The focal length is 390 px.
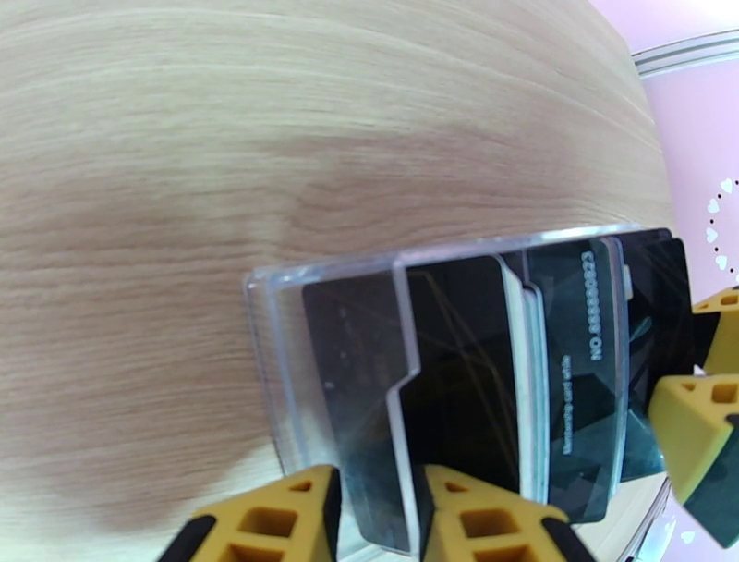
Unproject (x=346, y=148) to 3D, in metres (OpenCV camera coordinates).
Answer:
(-0.009, -0.045, 0.120)

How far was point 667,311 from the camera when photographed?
95 millimetres

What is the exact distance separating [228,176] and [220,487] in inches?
3.48

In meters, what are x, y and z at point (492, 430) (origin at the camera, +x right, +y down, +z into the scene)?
(0.026, 0.031, 0.078)

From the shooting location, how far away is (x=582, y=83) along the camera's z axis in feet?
0.778

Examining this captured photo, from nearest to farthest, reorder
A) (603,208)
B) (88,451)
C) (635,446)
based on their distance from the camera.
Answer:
(88,451) → (635,446) → (603,208)

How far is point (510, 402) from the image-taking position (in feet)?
0.248

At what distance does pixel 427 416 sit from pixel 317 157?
81 millimetres

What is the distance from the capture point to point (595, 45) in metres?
0.281

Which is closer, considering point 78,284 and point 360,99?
point 78,284

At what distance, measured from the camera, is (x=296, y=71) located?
0.110m

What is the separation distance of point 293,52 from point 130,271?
0.086 metres

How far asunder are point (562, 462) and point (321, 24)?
162 millimetres

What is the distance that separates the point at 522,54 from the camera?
0.616 ft

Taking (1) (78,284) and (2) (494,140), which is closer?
(1) (78,284)

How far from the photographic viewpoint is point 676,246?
0.092m

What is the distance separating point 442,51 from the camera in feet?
0.487
